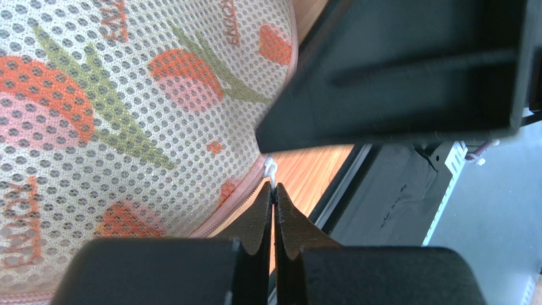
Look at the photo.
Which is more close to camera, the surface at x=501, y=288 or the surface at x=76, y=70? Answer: The surface at x=76, y=70
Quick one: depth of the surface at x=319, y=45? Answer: 3.4 inches
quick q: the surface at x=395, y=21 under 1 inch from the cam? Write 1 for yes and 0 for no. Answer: 0
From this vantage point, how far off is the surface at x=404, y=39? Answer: 3.3 inches
